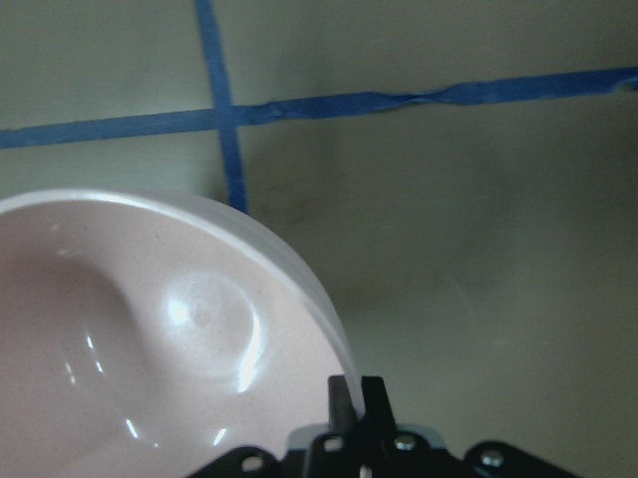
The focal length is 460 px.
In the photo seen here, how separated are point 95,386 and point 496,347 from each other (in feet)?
0.614

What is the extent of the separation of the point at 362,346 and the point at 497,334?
0.069 m

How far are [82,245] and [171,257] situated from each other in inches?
1.27

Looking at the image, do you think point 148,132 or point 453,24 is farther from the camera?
point 148,132

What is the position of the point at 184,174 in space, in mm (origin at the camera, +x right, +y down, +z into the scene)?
(-71, -31, 234)

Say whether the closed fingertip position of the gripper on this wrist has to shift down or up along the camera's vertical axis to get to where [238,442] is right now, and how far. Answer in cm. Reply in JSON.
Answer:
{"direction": "down", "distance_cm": 2.8}

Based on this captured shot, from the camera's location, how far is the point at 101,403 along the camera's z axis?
0.630 feet

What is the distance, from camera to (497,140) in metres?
0.204

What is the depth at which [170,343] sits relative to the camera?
0.200 m

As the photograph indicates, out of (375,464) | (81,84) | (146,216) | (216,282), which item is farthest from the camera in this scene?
(81,84)

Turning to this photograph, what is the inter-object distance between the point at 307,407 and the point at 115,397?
0.083 meters

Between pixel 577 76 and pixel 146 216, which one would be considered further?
pixel 577 76

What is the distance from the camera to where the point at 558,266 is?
0.216 metres

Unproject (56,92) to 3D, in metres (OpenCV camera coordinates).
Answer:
(-0.136, -0.073, 0.232)

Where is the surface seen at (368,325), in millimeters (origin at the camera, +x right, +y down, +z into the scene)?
(23, 47, 241)

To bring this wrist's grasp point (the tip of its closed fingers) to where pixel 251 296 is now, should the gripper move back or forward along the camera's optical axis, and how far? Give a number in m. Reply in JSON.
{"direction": "forward", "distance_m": 0.030}

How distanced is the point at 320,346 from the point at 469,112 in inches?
4.72

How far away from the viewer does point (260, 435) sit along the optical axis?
19.3 centimetres

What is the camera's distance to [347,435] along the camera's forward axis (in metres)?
0.118

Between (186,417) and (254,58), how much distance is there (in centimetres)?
16.3

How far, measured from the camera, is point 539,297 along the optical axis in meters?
0.221

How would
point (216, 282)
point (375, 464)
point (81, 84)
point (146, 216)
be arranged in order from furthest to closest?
1. point (81, 84)
2. point (216, 282)
3. point (146, 216)
4. point (375, 464)

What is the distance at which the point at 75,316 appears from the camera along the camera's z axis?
0.187m

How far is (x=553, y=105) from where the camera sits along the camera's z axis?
19.6 centimetres

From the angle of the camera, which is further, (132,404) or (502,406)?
(502,406)

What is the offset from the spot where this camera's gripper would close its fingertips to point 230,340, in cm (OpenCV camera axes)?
(-5.1, -1.5, 3.9)

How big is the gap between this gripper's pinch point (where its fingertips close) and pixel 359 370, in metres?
0.091
